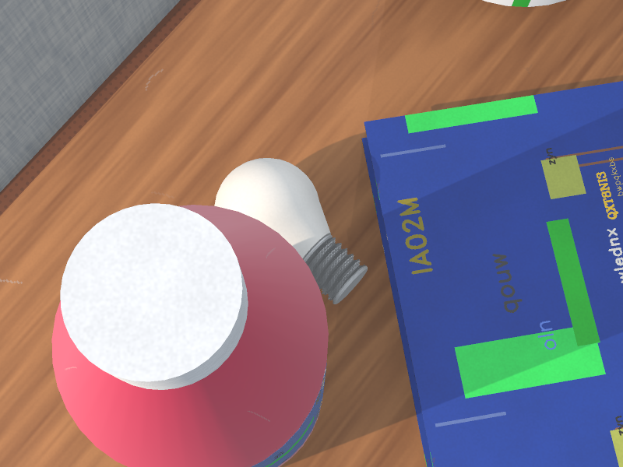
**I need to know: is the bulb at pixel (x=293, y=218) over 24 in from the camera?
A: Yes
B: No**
B: No

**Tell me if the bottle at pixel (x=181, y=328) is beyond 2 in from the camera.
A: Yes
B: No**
A: Yes

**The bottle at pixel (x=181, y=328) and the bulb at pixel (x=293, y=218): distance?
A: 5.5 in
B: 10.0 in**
A: 5.5 in

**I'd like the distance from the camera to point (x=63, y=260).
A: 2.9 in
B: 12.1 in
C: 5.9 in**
B: 12.1 in

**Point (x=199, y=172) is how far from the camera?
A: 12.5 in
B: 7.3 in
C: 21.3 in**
A: 12.5 in

